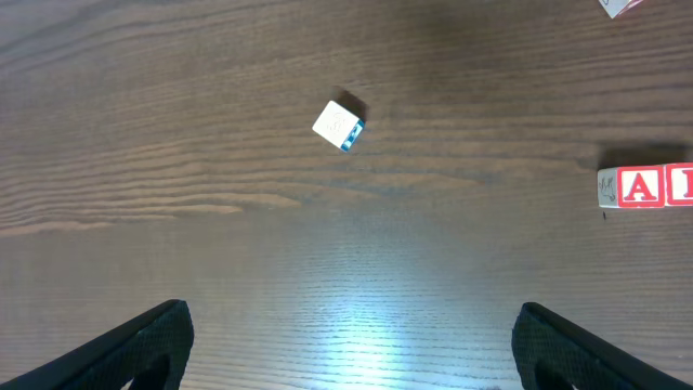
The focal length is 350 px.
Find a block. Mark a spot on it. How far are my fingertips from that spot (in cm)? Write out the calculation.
Where the fingertips would meet: at (345, 320), depth ~ 9.5 cm
Block: at (338, 126), depth ~ 29.6 cm
Ahead = object depth - fingertip depth = 29.6 - 9.5 = 20.1 cm
Right of the fingertips ~ -0.8 cm
Down from the fingertips ~ -9.3 cm
Total distance = sqrt(ahead**2 + right**2 + down**2) = sqrt(20.1**2 + (-0.8)**2 + (-9.3)**2) = 22.2 cm
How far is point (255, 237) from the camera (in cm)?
34.6
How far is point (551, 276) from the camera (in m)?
0.291
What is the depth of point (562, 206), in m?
0.289
